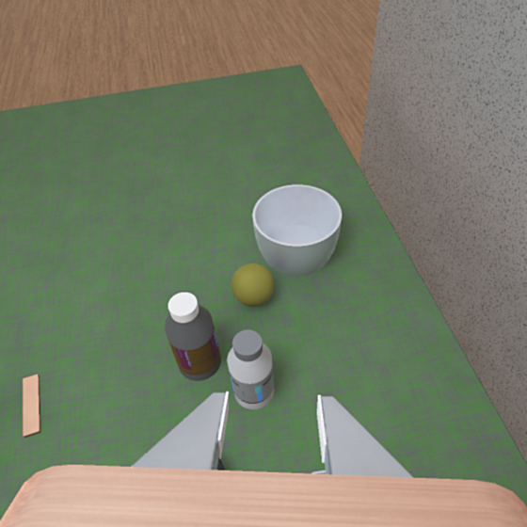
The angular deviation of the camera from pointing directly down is 41°.
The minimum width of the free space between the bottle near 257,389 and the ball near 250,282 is 8 centimeters.
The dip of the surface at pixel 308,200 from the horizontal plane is 86°.
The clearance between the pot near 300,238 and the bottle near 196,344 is 14 centimeters.
